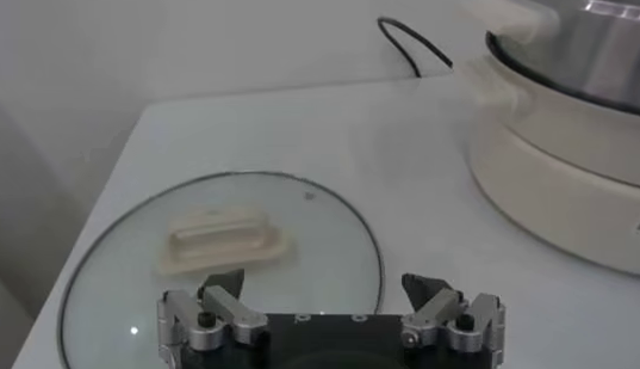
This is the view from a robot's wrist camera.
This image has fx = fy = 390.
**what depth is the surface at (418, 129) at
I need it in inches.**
Looks like 21.5 inches.

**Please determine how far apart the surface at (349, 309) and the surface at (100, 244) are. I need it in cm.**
The distance is about 25.6 centimeters.

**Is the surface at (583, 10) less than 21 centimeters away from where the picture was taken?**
Nope.

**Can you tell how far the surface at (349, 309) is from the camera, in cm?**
Approximately 32.6 centimeters.

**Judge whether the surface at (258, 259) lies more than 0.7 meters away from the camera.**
Nope.

